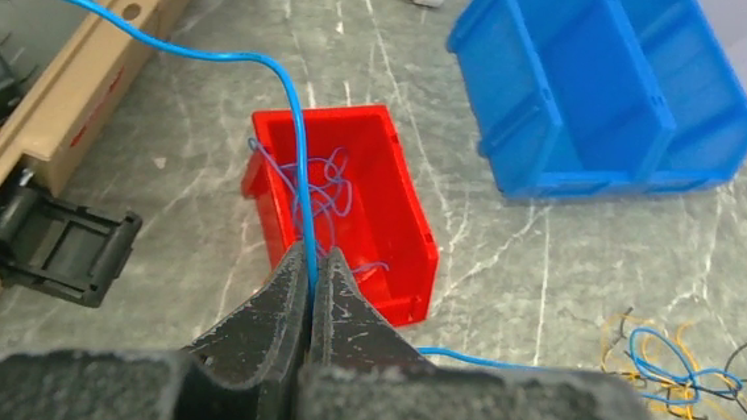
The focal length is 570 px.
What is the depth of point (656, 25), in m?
0.719
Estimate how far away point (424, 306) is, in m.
0.463
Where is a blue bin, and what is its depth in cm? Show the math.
Pixel: (610, 104)
Edge pixels: (464, 76), (735, 76)
Size in pixels = 735 − 464 = 271 px
True size ≈ 31.7 cm
Depth = focal length × true size / size in pixels = 570 × 31.7 / 271 = 66.7 cm
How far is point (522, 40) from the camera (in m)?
0.539
